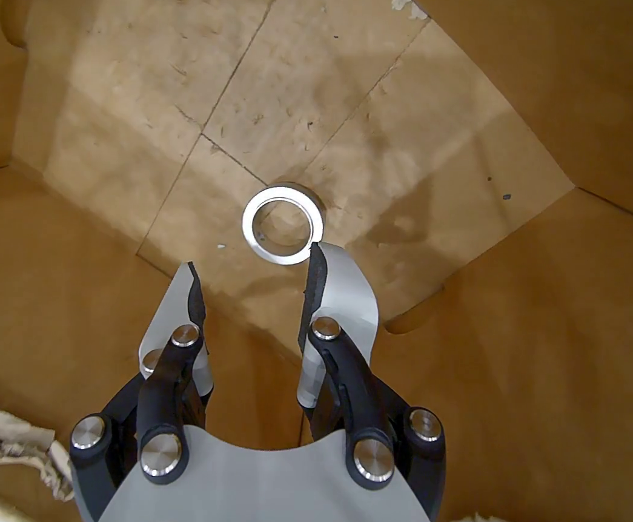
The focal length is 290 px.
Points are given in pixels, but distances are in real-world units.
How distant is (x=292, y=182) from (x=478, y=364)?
5.38 inches

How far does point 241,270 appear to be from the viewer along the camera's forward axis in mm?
205

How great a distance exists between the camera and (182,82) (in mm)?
145

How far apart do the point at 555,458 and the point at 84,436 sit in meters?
0.151

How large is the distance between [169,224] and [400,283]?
0.531ft

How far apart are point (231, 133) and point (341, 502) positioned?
166 mm

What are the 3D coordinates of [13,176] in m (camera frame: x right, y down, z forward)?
(-0.211, -0.059, 0.171)

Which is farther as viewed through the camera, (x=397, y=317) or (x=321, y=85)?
(x=397, y=317)

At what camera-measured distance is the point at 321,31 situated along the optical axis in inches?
5.24

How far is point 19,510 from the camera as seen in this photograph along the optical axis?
8.6cm

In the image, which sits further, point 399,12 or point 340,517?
point 399,12

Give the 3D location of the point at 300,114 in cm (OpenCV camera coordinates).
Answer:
(-0.9, -7.7, 15.2)

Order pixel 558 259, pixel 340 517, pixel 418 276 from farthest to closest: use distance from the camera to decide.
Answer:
pixel 418 276, pixel 558 259, pixel 340 517

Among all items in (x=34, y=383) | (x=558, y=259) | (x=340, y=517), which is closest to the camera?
(x=340, y=517)

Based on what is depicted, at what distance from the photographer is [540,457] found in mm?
107

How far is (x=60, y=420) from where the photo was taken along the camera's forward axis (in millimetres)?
116

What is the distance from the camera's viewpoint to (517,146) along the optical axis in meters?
0.154

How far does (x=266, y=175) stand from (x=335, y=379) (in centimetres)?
12.9

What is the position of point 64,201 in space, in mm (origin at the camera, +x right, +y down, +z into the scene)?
(-183, -43, 186)

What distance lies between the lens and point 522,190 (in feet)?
0.542

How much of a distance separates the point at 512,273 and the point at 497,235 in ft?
0.086

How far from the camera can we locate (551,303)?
0.141 meters
